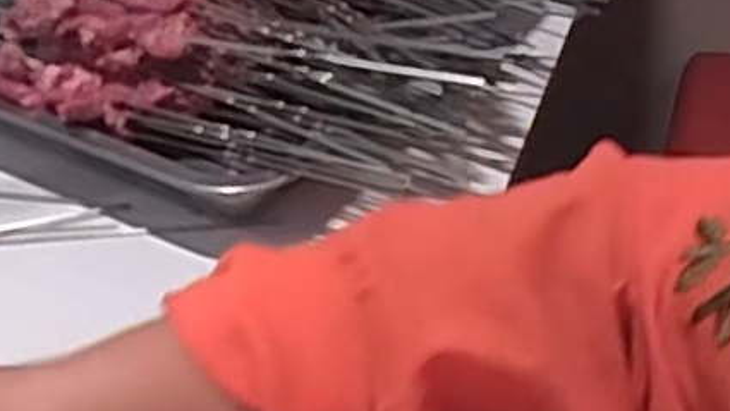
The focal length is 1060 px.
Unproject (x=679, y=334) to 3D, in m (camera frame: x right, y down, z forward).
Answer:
(0.098, 0.040, 0.323)

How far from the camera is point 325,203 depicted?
54.7 cm

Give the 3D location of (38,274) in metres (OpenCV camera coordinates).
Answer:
(-0.157, 0.033, 0.531)

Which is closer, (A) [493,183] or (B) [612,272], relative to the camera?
(B) [612,272]

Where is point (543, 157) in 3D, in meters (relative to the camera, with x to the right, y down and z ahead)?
(0.259, -0.069, 1.515)

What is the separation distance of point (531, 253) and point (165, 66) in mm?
304

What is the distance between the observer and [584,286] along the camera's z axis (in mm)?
334

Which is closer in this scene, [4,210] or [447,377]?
[447,377]

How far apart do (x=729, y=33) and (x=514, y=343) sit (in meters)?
1.201

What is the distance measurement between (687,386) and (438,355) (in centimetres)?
8.1

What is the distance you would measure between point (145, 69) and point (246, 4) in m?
0.074

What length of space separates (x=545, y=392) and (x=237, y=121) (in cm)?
28.1

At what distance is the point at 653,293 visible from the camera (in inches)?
13.10

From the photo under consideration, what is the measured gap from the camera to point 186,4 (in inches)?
22.69

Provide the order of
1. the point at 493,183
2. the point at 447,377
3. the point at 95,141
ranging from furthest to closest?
1. the point at 493,183
2. the point at 95,141
3. the point at 447,377

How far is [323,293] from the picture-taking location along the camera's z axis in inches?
12.71

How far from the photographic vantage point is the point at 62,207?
55.8cm

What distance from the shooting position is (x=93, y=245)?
0.540 m

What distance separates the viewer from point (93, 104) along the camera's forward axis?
0.548 m

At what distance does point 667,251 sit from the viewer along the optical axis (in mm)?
335

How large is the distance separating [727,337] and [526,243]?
0.066m

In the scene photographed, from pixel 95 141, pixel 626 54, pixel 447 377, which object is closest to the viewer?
pixel 447 377
